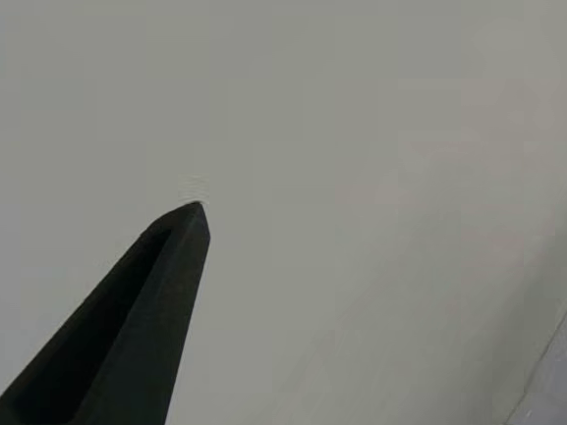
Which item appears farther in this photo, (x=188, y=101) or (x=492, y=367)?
(x=188, y=101)

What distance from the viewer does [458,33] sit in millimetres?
233

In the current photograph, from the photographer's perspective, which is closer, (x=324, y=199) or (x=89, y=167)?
(x=324, y=199)

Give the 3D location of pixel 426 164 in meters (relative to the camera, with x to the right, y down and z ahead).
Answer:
(0.055, -0.018, 0.238)

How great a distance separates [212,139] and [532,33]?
13.4 cm

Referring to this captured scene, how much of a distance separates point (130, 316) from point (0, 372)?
0.837 ft

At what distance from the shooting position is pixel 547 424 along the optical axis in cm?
20.7

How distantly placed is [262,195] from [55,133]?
0.10m

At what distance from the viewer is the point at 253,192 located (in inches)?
10.50

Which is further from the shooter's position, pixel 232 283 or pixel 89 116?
pixel 89 116

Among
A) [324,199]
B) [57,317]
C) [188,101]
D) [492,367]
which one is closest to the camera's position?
[492,367]

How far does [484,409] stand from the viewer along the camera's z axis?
0.23 meters

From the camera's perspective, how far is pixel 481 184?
0.23 meters

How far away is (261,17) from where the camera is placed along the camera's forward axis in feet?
0.87

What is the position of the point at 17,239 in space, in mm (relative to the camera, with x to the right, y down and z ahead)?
(-117, 13, 313)

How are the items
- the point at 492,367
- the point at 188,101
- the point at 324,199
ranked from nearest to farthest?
the point at 492,367 → the point at 324,199 → the point at 188,101

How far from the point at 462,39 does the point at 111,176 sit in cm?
15.9

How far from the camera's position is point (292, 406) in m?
0.26

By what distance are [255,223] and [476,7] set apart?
0.12 m

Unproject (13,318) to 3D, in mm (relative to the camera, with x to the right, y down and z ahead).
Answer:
(-120, 49, 314)

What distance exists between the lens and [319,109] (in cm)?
25.5

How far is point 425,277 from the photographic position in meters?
0.24

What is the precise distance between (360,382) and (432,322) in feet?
0.13
